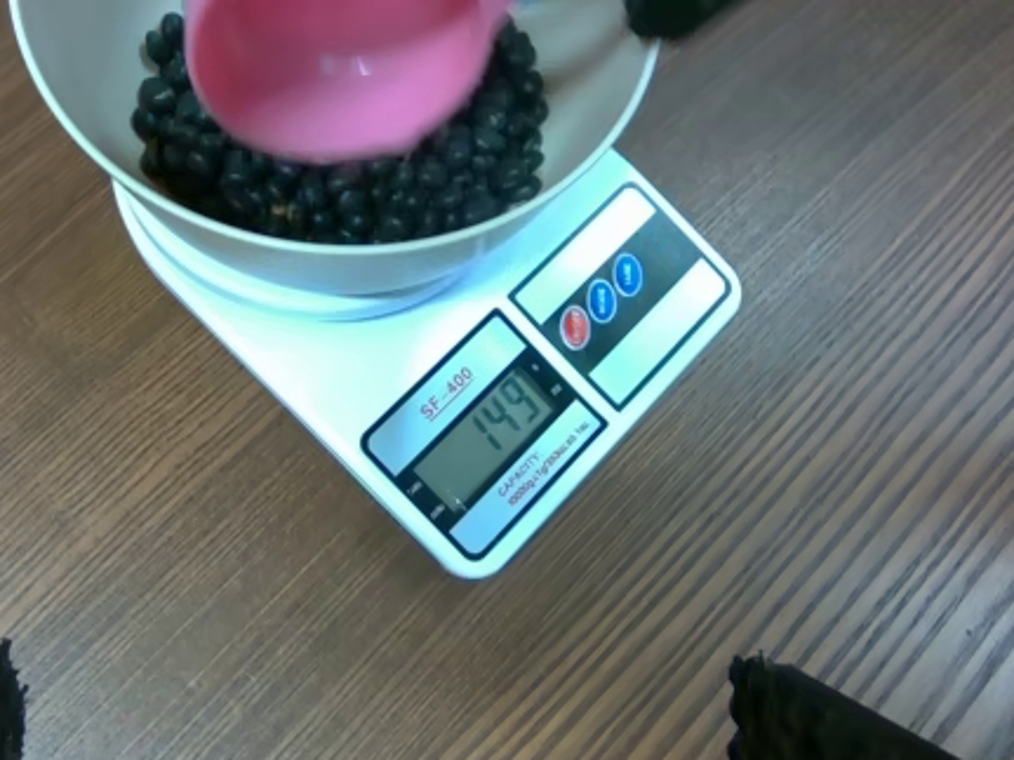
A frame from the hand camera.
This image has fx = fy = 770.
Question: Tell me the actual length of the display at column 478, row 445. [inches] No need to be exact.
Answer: 2

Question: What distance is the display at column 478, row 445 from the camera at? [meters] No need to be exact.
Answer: 0.25

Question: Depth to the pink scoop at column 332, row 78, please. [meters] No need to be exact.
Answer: 0.21

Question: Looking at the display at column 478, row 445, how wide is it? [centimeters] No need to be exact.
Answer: 2

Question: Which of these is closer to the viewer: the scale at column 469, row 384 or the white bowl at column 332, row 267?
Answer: white bowl

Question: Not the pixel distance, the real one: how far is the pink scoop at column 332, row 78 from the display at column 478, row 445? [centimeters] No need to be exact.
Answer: 12

